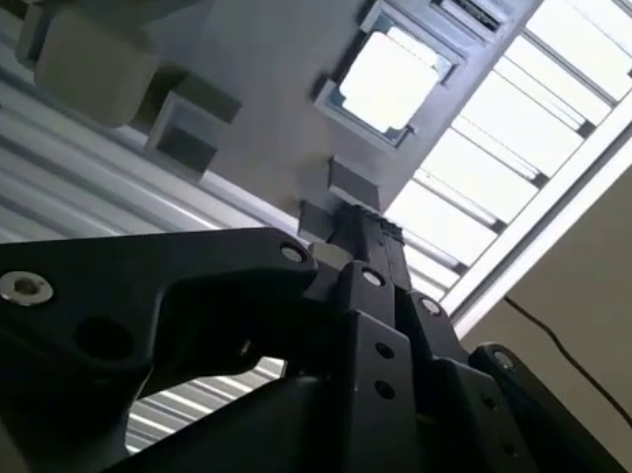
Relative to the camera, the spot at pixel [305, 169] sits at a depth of 330 mm.
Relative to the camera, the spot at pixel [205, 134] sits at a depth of 322 mm.
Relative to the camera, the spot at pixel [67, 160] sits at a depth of 341 mm.
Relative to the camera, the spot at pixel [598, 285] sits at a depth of 1266 mm.
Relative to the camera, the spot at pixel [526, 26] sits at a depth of 291 mm.
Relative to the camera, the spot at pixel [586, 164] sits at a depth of 328 mm.
